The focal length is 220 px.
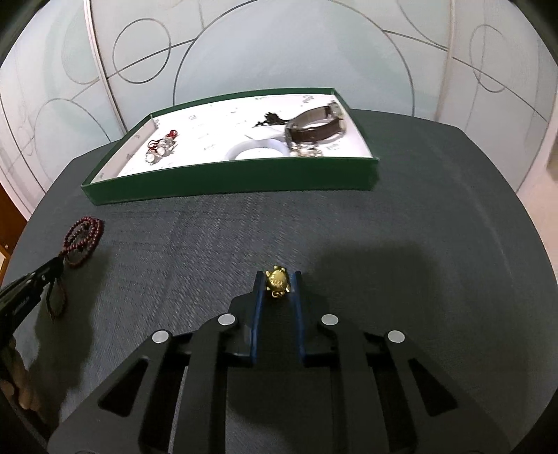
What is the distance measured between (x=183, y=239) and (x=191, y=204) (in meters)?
0.04

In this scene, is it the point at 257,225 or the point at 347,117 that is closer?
the point at 257,225

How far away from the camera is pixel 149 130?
0.31 m

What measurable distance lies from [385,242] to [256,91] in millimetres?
295

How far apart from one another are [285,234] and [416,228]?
4.34 inches

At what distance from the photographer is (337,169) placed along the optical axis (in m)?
0.17

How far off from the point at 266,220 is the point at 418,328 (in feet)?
0.45

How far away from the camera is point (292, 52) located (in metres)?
0.28

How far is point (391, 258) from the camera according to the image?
0.14 m

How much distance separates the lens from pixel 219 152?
24.0 cm

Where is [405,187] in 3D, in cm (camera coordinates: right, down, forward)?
(12.4, -3.8, 18.5)

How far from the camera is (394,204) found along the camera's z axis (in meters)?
0.17

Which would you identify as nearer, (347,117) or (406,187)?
(406,187)

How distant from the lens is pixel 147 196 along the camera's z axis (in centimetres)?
19.5

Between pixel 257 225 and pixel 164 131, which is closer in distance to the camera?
pixel 257 225

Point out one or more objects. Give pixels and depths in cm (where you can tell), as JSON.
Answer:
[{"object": "brown-strap watch", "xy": [314, 127], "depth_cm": 21.6}, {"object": "black trinket", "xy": [271, 120], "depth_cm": 27.3}, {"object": "small gold charm", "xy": [277, 280], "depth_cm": 12.2}, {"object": "white bangle", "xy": [257, 150]}, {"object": "green tray", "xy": [230, 182], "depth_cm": 18.1}]

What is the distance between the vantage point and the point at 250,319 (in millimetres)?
80

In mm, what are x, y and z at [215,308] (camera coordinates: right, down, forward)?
(-41, 53, 127)
